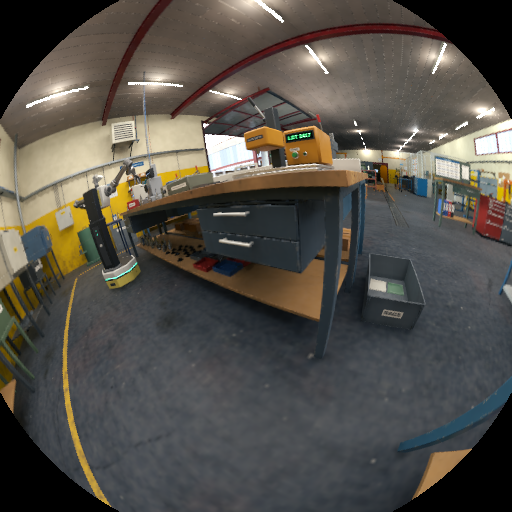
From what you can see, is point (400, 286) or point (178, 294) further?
point (178, 294)

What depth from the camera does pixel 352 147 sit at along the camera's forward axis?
14637 mm

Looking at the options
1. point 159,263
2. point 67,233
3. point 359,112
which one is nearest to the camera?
point 159,263

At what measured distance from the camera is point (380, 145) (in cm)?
1151.8

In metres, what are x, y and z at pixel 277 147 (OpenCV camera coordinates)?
(0.111, -0.560, 0.778)

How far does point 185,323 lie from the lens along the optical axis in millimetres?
1168

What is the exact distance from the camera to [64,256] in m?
2.669

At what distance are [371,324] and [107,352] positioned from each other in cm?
191.6

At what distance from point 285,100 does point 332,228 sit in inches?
262.82

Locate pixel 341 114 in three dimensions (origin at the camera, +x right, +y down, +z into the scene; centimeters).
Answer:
(411.4, -680.9, 573.4)

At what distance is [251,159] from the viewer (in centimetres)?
970.4

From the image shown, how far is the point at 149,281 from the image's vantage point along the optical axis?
1.840 meters

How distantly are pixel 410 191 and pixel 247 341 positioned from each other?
1141.9cm

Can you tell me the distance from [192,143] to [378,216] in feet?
20.967

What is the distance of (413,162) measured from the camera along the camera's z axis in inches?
272.52

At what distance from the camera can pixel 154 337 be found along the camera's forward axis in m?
1.038

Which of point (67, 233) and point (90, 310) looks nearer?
point (90, 310)

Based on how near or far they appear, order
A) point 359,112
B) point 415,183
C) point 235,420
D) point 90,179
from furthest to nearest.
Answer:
point 415,183 > point 359,112 > point 90,179 > point 235,420

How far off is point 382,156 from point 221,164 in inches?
711.55

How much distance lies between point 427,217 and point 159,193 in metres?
5.405

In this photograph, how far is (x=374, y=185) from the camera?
7184mm

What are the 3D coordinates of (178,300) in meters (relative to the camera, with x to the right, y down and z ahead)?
(-0.703, 0.403, 1.443)

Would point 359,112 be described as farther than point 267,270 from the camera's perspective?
Yes
